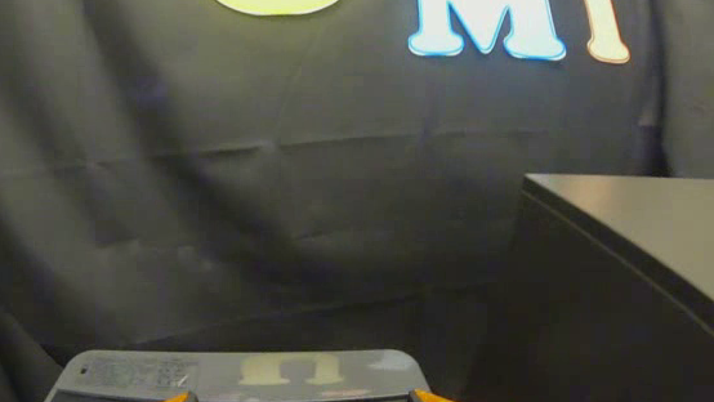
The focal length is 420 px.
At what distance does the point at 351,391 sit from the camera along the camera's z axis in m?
0.345

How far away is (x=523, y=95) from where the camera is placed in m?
0.833

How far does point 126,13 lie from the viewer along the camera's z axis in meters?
0.575

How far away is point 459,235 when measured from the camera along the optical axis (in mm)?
871

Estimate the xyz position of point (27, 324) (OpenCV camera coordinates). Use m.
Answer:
(-0.609, 0.256, 0.578)

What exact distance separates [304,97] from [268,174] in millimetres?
173

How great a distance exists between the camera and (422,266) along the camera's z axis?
34.08 inches

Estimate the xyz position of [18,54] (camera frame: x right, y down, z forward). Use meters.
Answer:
(-0.540, -0.293, 0.485)

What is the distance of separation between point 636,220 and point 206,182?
25.53 inches

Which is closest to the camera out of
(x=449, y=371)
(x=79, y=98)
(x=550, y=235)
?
(x=550, y=235)

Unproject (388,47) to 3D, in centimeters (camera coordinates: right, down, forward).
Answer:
(6.6, -33.7, 75.7)

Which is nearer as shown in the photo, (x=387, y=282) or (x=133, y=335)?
(x=133, y=335)

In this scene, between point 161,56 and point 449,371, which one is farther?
point 449,371

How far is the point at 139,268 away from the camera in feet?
2.242

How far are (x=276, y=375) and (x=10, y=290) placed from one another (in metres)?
0.580

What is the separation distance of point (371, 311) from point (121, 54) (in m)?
0.748

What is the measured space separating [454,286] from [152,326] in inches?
25.06

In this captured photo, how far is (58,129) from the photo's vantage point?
56.4cm

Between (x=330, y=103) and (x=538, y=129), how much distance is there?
18.01 inches

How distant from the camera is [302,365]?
37.5 centimetres

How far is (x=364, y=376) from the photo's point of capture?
36.4cm

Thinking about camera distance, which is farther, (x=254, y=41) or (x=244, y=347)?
(x=244, y=347)

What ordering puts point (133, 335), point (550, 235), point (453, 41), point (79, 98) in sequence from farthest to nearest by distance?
point (453, 41) > point (133, 335) > point (79, 98) > point (550, 235)
